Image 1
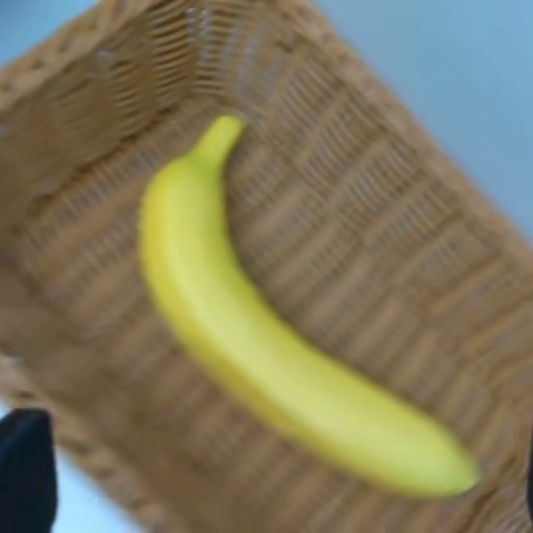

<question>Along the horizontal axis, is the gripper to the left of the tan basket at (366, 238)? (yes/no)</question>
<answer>Yes</answer>
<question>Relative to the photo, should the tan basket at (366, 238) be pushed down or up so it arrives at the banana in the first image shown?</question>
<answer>Down</answer>
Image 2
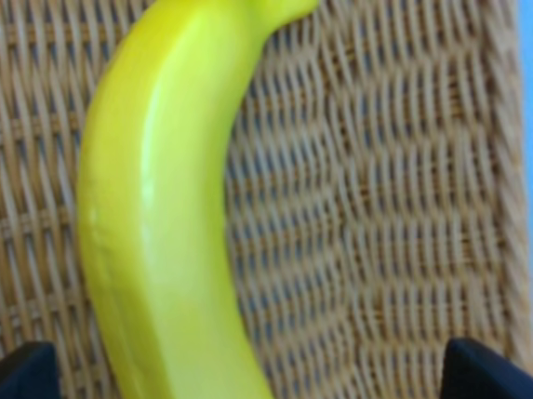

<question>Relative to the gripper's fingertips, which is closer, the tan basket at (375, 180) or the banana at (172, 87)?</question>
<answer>The banana</answer>
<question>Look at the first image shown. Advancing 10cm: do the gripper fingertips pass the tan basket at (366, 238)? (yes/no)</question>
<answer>No</answer>
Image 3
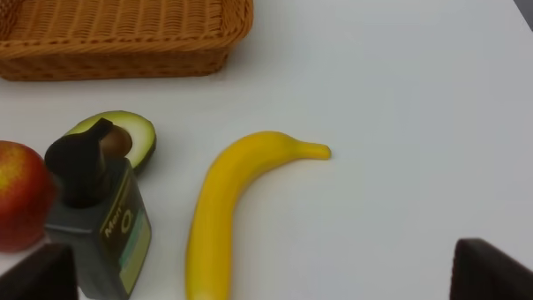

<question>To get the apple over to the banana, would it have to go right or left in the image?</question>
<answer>Right</answer>
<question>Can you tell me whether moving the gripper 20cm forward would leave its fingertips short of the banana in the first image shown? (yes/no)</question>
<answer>No</answer>
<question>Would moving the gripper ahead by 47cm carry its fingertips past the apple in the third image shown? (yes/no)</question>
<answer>Yes</answer>
